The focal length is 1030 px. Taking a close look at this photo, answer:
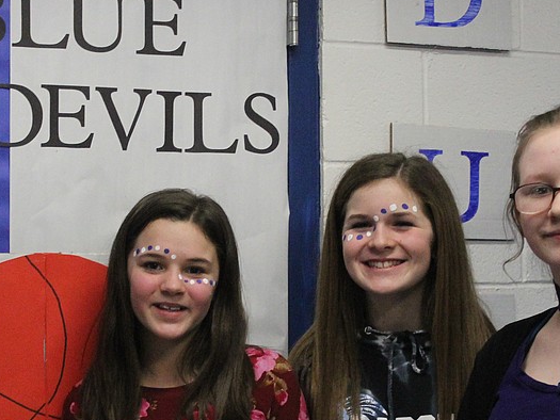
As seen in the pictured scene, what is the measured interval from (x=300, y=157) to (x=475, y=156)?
0.36 m

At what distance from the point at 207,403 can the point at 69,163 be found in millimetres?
487

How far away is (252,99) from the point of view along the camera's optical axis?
188 centimetres

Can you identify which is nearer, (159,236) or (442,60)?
(159,236)

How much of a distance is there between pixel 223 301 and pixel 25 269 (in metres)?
0.35

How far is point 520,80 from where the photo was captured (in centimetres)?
208

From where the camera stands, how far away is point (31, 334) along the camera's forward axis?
1.73m

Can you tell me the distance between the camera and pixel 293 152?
6.27ft

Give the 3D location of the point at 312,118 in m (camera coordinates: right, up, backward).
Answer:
(0.06, 0.17, -1.93)

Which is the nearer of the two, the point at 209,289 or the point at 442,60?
the point at 209,289

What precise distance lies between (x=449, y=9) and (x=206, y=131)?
21.6 inches

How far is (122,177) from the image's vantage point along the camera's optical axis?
1796 millimetres

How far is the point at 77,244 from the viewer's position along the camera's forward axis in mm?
1771

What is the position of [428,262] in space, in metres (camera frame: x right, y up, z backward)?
(0.24, -0.09, -1.70)

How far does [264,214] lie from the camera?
1885 mm

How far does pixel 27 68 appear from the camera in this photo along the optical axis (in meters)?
1.75

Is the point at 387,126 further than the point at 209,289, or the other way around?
the point at 387,126

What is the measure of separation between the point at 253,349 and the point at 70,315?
1.06 ft

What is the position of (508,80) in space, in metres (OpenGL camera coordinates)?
(0.45, 0.26, -2.07)

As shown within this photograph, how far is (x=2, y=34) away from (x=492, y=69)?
95cm

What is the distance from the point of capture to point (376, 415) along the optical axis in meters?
1.66
